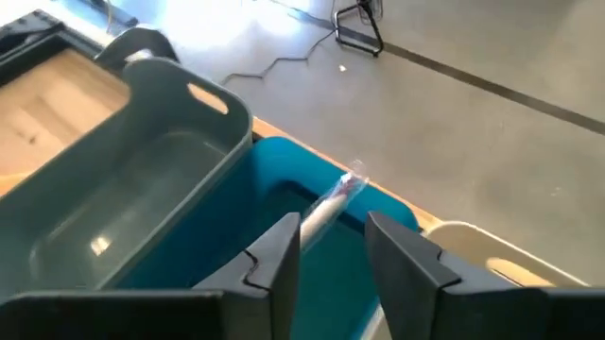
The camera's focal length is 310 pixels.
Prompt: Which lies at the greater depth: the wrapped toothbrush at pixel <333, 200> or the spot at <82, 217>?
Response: the spot at <82, 217>

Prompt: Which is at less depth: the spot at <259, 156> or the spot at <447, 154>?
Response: the spot at <259, 156>

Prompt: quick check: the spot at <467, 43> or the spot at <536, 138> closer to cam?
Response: the spot at <536, 138>

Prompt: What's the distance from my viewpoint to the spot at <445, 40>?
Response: 1.73 meters

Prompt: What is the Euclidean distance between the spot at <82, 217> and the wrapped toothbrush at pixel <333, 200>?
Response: 0.22 meters

